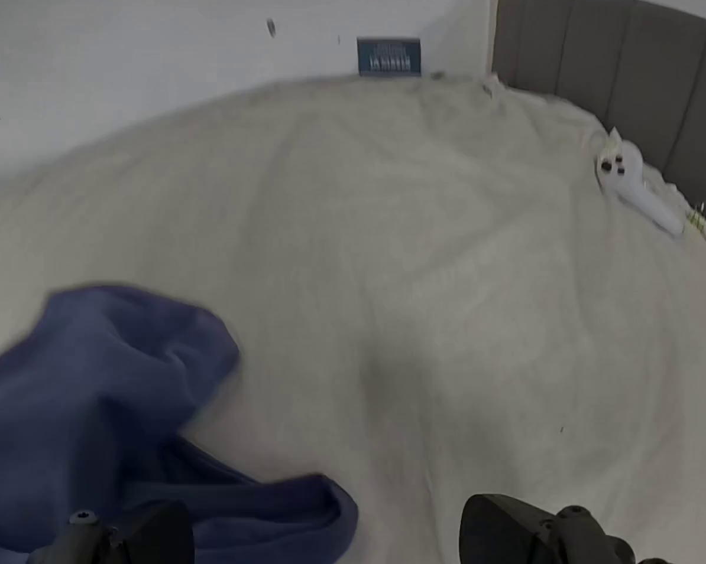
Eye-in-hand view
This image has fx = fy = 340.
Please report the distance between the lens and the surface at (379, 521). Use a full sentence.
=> In camera coordinates, the surface at (379, 521) has a depth of 120 millimeters.
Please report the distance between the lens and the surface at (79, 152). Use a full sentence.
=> In camera coordinates, the surface at (79, 152) has a depth of 678 millimeters.
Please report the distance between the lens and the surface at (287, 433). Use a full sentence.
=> In camera coordinates, the surface at (287, 433) has a depth of 151 millimeters.
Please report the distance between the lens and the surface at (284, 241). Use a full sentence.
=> In camera coordinates, the surface at (284, 241) has a depth of 256 millimeters.
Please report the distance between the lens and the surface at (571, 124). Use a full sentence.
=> In camera coordinates, the surface at (571, 124) has a depth of 449 millimeters.
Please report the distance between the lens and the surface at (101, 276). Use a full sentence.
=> In camera coordinates, the surface at (101, 276) has a depth of 247 millimeters.
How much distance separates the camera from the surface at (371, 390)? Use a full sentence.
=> The surface at (371, 390) sits 167 millimeters from the camera.
